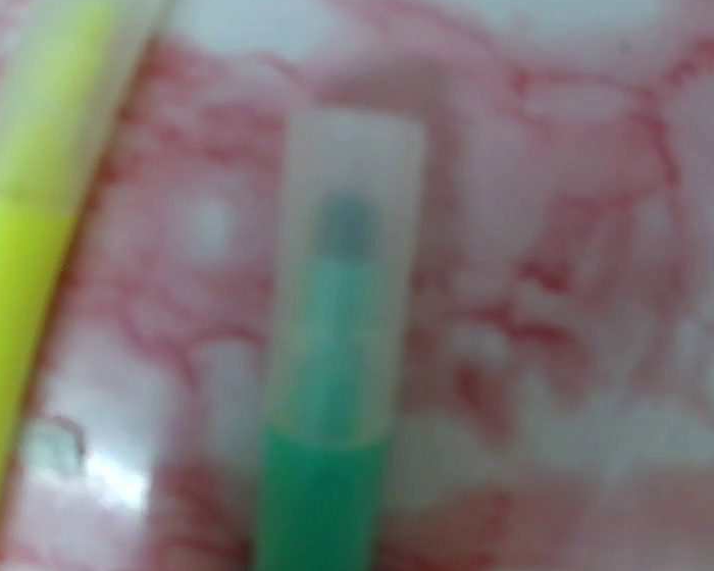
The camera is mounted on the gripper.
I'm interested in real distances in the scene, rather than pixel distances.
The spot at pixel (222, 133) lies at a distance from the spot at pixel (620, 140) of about 49mm.
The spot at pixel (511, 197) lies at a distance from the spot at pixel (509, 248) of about 6mm.
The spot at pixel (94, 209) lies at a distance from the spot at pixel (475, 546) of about 68mm.
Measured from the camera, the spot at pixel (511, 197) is 81mm away.
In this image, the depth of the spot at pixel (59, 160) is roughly 72mm.
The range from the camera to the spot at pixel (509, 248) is 82mm.
